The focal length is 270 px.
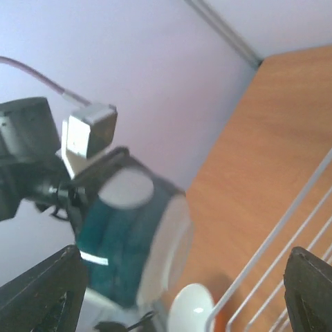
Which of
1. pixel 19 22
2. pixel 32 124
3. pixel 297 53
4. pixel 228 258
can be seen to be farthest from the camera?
pixel 297 53

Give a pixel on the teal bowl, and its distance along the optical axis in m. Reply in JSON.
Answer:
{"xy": [128, 242], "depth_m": 0.181}

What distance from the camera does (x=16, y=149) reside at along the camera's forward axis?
302 millimetres

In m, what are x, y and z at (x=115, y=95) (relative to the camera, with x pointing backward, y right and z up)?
(-0.707, -0.128, 0.180)

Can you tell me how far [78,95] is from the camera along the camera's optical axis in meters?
0.68

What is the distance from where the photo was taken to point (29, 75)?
0.62 m

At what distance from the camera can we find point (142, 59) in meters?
0.71

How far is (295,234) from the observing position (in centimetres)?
41.0

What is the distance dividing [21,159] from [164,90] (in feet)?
1.68

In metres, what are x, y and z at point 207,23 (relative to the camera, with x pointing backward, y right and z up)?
(-0.748, 0.117, 0.398)

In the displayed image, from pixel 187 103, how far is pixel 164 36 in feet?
0.62

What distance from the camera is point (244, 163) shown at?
0.62m

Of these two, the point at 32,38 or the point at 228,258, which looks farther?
the point at 32,38

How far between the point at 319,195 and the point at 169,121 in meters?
0.46

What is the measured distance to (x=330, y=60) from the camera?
1.815 feet

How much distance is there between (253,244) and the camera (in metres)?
0.49

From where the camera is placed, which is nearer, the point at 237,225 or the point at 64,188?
the point at 64,188

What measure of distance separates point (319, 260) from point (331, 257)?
37.0 cm
